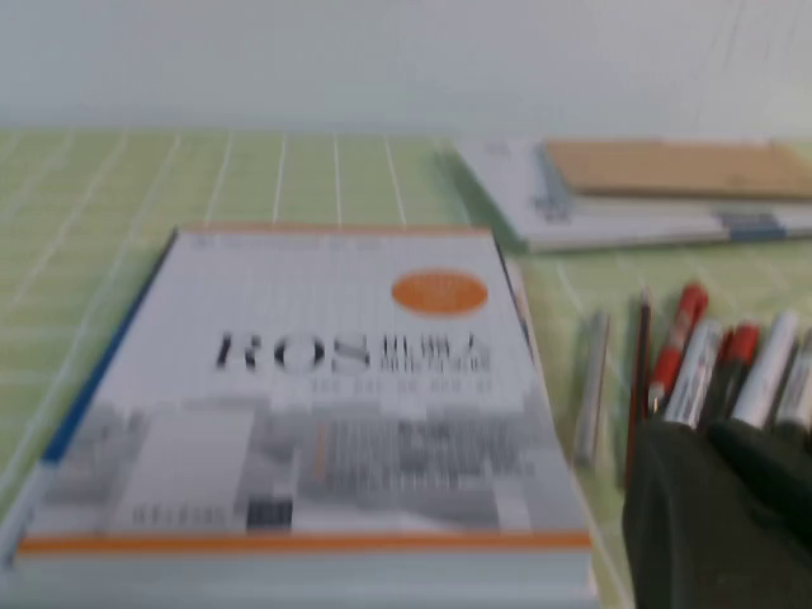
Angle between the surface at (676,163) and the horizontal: 2°
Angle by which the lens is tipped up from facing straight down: 60°
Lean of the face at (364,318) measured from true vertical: 89°
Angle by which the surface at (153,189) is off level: 0°
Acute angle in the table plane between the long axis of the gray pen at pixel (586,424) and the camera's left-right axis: 74°
